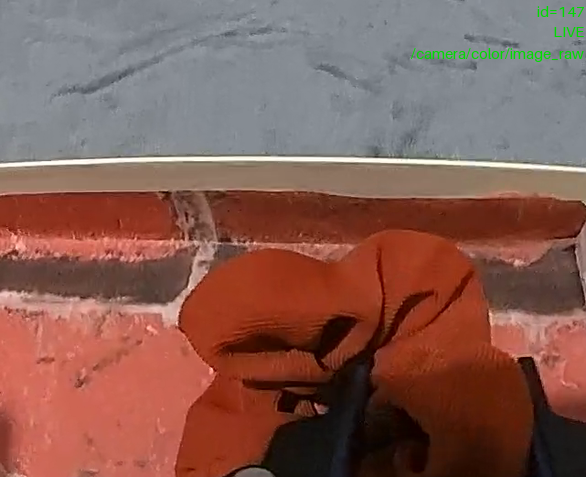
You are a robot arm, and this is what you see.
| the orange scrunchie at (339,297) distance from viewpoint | 11 cm |
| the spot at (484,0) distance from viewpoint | 25 cm |
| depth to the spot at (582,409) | 13 cm |
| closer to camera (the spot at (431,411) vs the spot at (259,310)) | The spot at (431,411) |
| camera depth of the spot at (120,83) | 23 cm |
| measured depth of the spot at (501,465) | 8 cm |
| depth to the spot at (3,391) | 16 cm |
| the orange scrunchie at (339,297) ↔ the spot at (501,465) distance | 4 cm |
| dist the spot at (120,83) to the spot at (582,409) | 22 cm |
